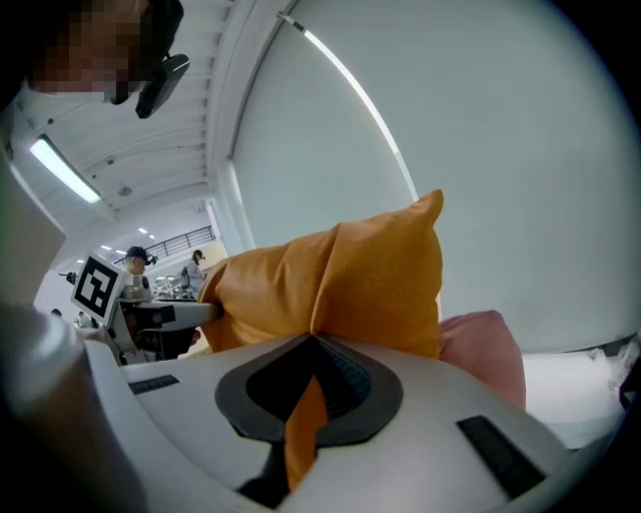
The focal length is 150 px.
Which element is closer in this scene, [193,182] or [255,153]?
[255,153]

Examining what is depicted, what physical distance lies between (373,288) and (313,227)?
0.85 metres

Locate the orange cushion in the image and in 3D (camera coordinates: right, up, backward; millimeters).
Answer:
[341,281], at (16, -16, -106)

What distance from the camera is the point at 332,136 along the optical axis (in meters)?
0.59

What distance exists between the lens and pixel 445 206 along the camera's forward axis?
14.16 inches

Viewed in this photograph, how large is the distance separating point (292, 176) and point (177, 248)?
6840 millimetres

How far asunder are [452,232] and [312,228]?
72.5cm

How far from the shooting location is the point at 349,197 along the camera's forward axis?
2.177 ft

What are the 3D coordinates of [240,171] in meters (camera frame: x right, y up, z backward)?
(-0.915, 1.028, -1.533)

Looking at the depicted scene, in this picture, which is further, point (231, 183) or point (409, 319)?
point (231, 183)

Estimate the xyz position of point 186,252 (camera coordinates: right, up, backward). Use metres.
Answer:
(-5.364, 0.234, -5.038)

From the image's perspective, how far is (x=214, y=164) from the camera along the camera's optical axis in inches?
64.23

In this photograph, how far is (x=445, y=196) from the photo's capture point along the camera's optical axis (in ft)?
1.14

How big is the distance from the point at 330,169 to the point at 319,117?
0.28 m

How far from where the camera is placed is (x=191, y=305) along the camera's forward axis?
0.472 feet

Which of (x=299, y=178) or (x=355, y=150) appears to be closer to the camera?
(x=355, y=150)

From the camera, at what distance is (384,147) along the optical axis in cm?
46.2

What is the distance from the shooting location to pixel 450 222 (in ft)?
1.20
